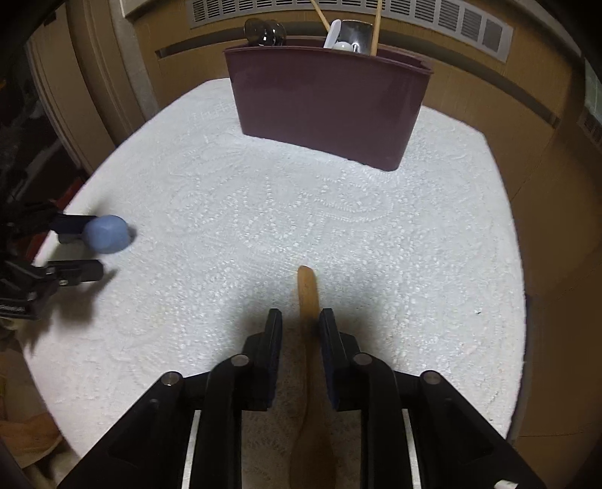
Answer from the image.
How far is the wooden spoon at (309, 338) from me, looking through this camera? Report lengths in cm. 12.7 cm, roughly.
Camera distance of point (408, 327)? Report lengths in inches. Maybe 5.0 in.
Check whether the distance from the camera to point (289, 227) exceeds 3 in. yes
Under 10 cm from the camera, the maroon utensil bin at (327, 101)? no
